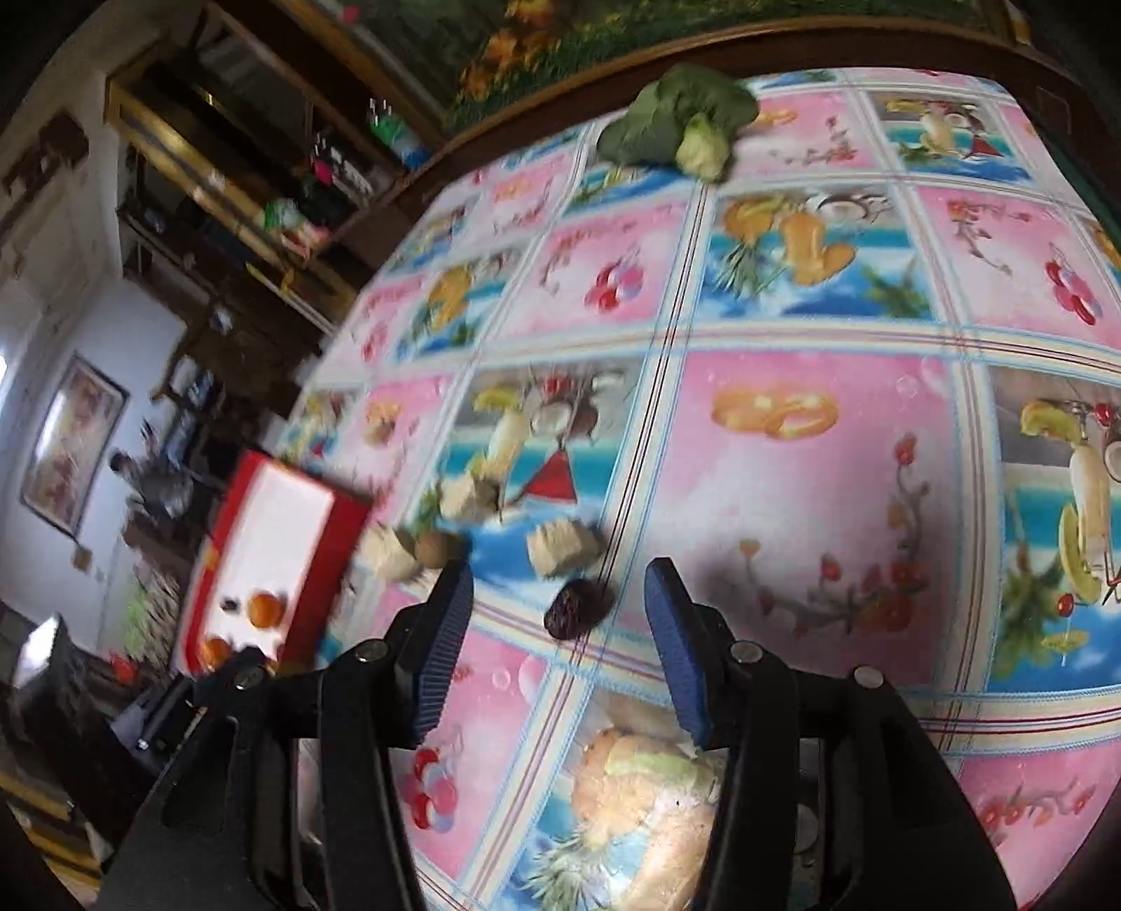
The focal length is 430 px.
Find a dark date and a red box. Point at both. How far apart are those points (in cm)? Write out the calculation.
Dark date: pixel (575, 608), depth ≈ 15.1 cm
Red box: pixel (277, 539), depth ≈ 33.2 cm
Gap in the image plane ≈ 26.2 cm
Depth gap = 33.2 − 15.1 = 18.1 cm
Distance = √(gap in the image plane² + depth gap²) = √(26.2² + 18.1²) = 31.8 cm
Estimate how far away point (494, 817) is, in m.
0.135
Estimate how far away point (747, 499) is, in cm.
15.0
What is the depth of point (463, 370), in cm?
29.2
